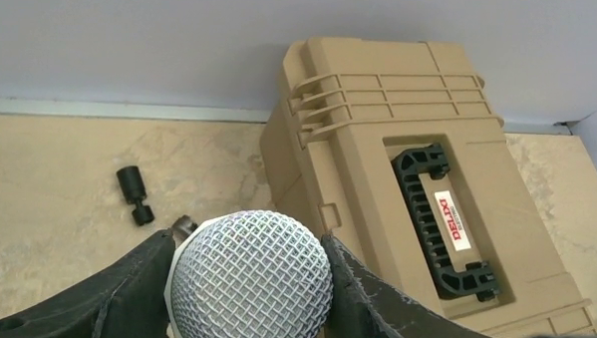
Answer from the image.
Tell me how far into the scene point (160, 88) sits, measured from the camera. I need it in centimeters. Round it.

56 centimeters

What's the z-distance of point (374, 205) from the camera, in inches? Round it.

15 inches

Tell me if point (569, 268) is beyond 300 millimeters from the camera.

yes

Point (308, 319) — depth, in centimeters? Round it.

11 centimeters

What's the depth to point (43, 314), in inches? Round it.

3 inches

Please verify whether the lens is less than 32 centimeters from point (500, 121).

no

